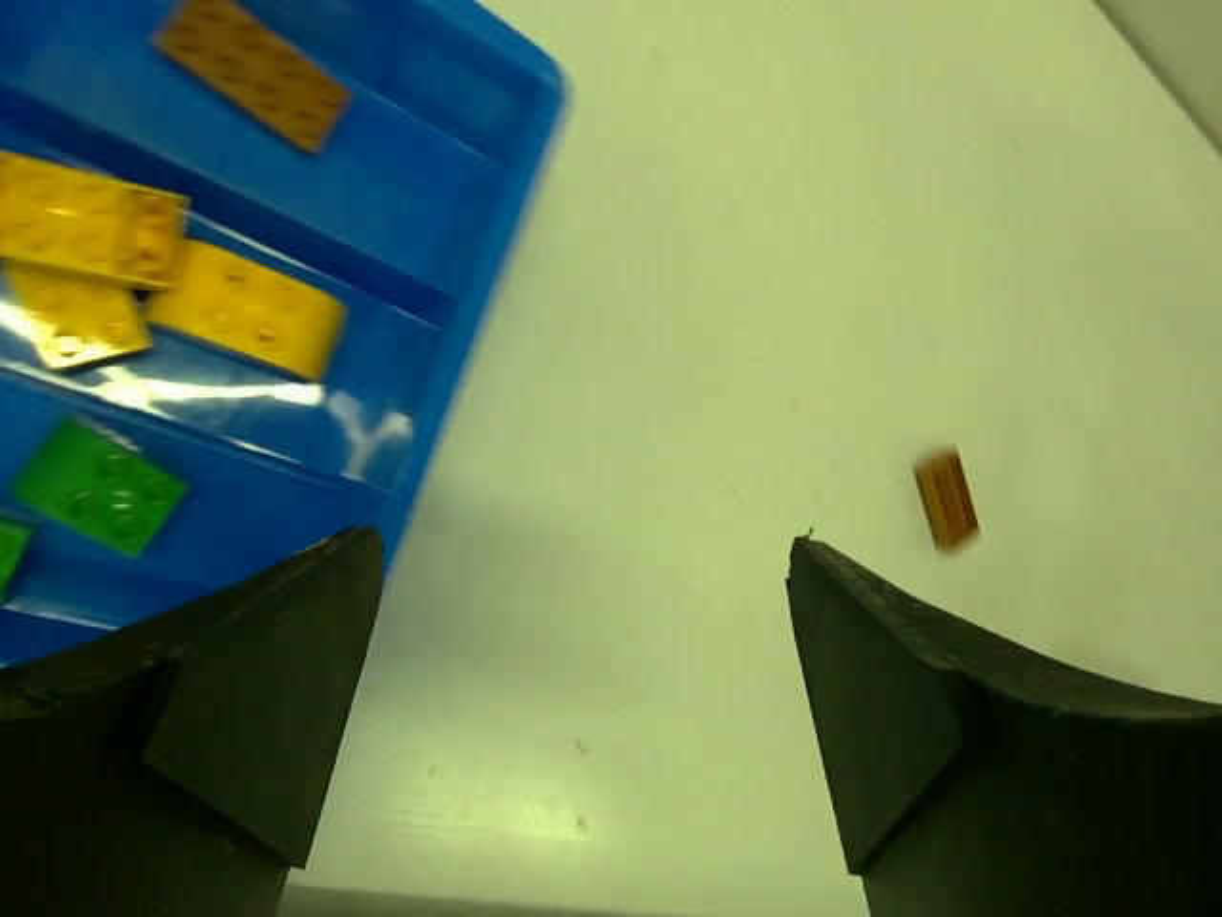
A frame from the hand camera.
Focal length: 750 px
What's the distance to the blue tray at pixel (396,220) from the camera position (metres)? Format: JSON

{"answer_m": 0.324}

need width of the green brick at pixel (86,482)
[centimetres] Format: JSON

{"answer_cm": 3.2}

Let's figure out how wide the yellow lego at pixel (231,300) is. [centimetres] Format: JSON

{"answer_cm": 3.1}

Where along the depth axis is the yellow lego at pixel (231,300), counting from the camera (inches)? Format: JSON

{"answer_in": 10.3}

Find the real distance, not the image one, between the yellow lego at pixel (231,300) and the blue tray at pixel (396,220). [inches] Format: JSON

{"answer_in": 3.5}

